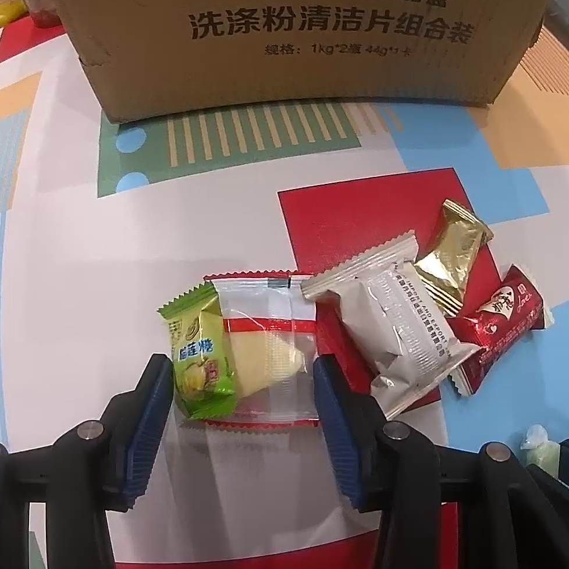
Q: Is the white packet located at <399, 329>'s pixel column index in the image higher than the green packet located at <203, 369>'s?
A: Yes.
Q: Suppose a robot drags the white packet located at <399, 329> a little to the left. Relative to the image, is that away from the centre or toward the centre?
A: Toward the centre.
